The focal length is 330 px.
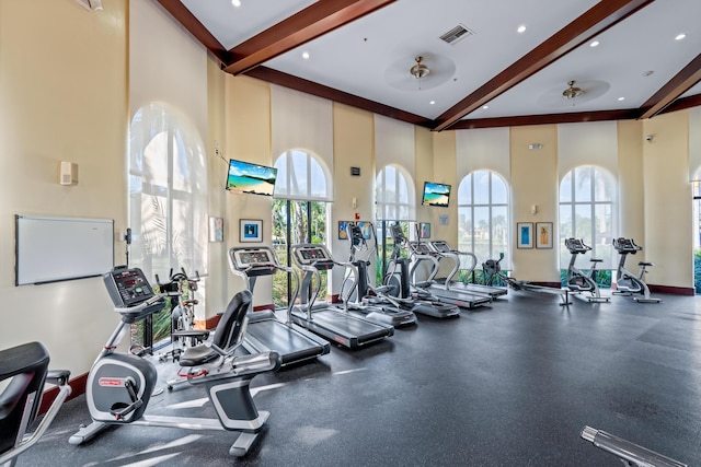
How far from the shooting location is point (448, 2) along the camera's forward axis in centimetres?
488

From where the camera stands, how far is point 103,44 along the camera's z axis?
3693mm

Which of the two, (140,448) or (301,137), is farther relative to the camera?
(301,137)

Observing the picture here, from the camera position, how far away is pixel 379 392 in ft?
11.3

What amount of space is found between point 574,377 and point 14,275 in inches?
225

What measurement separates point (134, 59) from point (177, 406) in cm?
412

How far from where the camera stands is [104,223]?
12.0 feet

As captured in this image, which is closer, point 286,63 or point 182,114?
point 182,114

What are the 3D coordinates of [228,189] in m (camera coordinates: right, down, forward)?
(-2.25, -0.81, 6.05)

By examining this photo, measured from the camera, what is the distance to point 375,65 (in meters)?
6.74

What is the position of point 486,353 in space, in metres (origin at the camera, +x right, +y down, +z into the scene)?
(1.87, 1.66, 4.52)

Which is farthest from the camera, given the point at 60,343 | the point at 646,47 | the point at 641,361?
the point at 646,47

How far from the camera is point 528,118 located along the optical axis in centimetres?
972

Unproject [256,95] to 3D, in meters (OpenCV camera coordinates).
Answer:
(-1.90, -2.80, 6.66)

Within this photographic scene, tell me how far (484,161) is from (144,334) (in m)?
9.64

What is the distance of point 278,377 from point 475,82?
292 inches

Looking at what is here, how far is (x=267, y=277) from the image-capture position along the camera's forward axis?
681 cm

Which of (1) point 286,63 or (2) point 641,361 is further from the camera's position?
(1) point 286,63

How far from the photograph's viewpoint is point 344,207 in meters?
8.05

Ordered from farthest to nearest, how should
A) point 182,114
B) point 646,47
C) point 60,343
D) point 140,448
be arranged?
point 646,47 > point 182,114 > point 60,343 > point 140,448

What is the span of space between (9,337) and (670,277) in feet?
42.0

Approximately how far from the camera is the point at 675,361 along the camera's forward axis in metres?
4.18

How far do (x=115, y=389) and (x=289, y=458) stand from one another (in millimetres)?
1520
